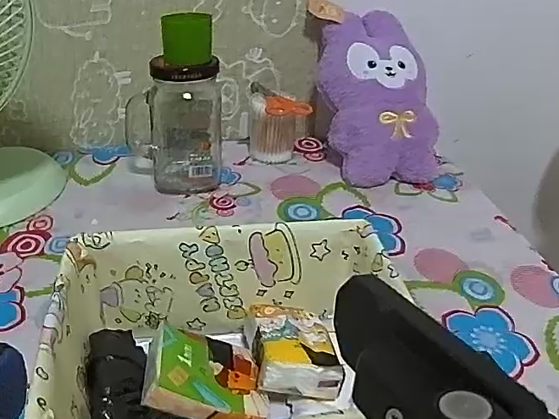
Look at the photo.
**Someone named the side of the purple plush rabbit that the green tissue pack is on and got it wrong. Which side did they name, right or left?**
right

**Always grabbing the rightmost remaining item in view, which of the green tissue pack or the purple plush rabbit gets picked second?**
the green tissue pack

